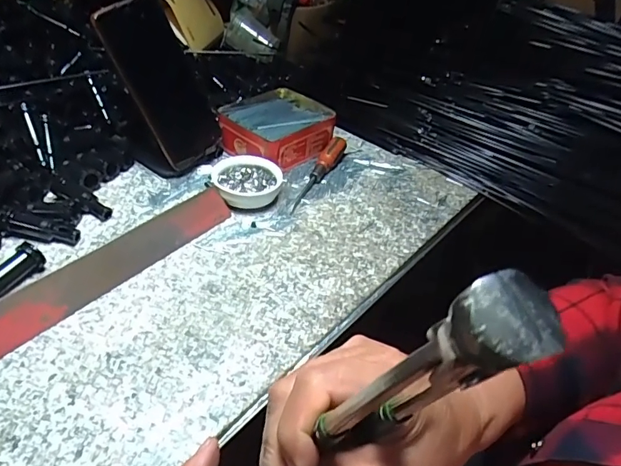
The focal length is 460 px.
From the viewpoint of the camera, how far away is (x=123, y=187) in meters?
0.49

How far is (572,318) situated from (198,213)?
330mm

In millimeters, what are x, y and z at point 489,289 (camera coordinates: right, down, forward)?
(38, 12, 99)

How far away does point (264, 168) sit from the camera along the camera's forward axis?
51.1 cm

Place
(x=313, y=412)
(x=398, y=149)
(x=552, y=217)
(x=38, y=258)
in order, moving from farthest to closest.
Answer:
(x=398, y=149) → (x=552, y=217) → (x=38, y=258) → (x=313, y=412)

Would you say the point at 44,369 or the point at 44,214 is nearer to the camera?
the point at 44,369

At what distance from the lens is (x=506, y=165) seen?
579 mm

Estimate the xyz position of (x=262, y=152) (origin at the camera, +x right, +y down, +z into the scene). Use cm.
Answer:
(-5.5, -9.1, 51.9)

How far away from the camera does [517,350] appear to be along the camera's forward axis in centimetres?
9.2

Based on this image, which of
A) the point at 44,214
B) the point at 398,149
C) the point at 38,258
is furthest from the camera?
the point at 398,149

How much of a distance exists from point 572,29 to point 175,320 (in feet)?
2.17

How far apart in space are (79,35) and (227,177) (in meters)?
0.28

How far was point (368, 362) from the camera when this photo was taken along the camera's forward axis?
7.92 inches

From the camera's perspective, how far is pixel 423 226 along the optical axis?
495mm

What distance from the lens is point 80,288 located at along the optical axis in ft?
1.22

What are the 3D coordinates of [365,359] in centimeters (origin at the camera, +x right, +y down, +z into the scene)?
(2.4, 5.6, 20.4)

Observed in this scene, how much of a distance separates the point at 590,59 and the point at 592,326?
0.46 meters

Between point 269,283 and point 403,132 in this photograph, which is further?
point 403,132

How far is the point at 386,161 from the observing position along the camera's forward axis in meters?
0.59

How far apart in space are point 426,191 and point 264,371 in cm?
31.3

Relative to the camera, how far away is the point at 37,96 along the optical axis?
1.609 feet

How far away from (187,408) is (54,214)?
235mm

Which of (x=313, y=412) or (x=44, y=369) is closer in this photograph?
(x=313, y=412)
